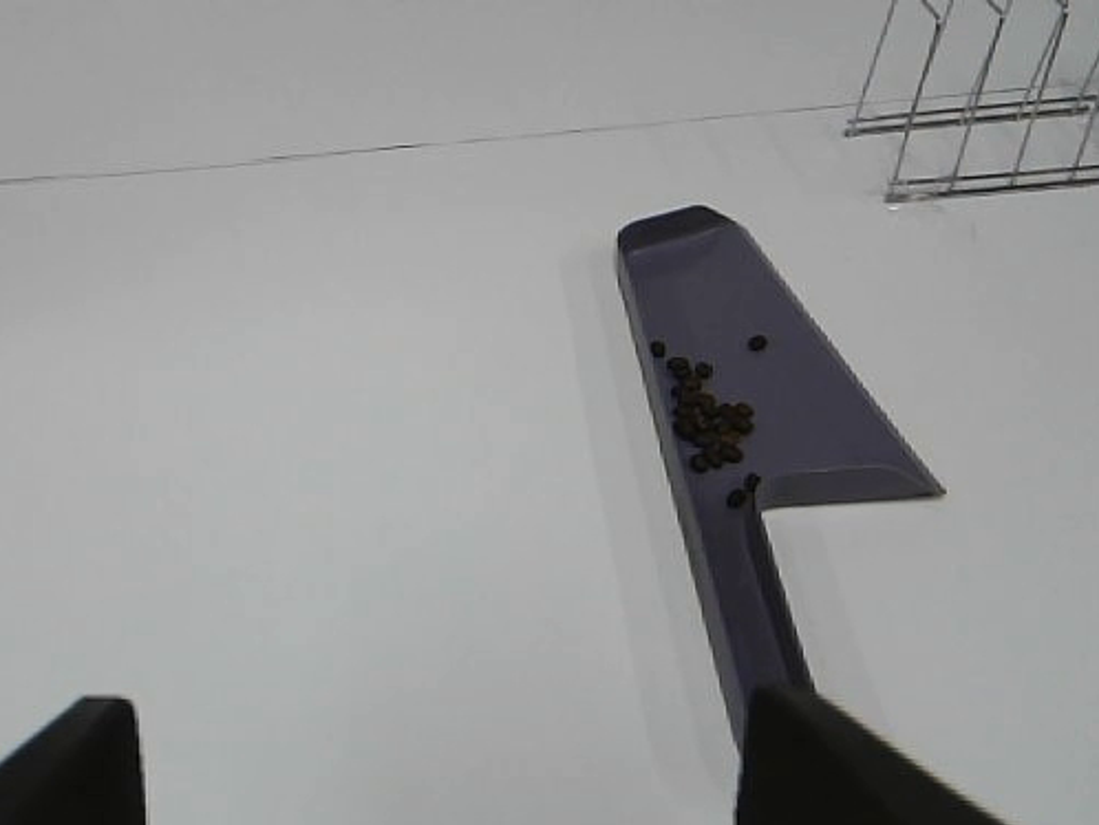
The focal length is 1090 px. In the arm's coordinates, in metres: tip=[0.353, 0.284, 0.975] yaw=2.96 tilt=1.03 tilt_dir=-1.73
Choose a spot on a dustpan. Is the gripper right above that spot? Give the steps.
Dustpan: at (793, 431)
Going straight down, the gripper lands: below the image
Offset right in the image: about 0.163 m
Offset up in the image: about 0.284 m
Image right, in the arm's axes = (cos(yaw), sin(yaw)) = (cos(2.96), sin(2.96)) = (-0.984, 0.181)
Image up, in the arm's axes = (-sin(yaw), cos(yaw)) = (-0.181, -0.984)
Move = offset right * image right + offset up * image up = 0.163 * (-0.984, 0.181) + 0.284 * (-0.181, -0.984) = (-0.212, -0.250) m
Goal = tip + move = (0.353, 0.284) + (-0.212, -0.250) = (0.141, 0.034) m
Distance to move = sqrt((-0.212)^2 + (-0.250)^2) = 0.328 m
Lined up (within 0.02 m)? 0.328 >= 0.02, so no
